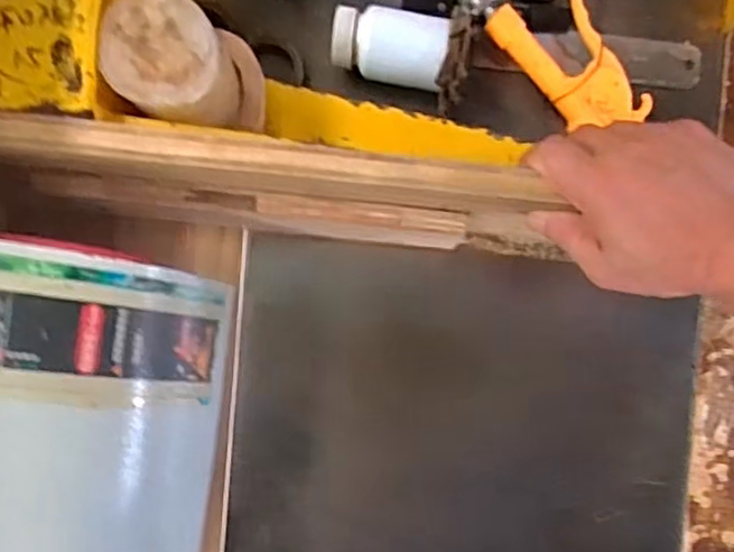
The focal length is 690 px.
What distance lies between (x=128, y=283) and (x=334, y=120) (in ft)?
0.60

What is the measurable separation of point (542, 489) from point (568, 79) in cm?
32.1

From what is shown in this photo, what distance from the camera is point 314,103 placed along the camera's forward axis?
0.50 metres

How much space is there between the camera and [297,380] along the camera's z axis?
0.53 m

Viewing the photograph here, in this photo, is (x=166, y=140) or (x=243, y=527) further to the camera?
(x=243, y=527)

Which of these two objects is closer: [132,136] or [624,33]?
[132,136]

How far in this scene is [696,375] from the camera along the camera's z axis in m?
0.53

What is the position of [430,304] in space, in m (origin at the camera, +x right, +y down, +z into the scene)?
(0.054, 0.025, 0.560)

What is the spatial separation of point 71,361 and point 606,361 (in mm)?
387

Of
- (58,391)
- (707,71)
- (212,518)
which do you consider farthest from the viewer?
(707,71)

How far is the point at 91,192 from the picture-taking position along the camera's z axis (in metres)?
0.46

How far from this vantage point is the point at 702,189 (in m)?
0.35

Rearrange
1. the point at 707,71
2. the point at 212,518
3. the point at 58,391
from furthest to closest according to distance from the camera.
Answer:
the point at 707,71, the point at 212,518, the point at 58,391

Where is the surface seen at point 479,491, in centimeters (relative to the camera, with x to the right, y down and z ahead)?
(9.3, 17.7, 54.1)

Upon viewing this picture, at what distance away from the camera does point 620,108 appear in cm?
52.3

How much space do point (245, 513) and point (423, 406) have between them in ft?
0.52

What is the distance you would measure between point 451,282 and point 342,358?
4.23 inches

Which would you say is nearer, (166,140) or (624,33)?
(166,140)

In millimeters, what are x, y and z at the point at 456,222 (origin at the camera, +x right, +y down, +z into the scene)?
(60, -33, 450)

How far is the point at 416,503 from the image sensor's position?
1.769 ft

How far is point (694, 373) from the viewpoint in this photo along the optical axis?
20.85 inches

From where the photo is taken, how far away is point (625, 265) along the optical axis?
377 millimetres

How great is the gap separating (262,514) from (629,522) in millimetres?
293
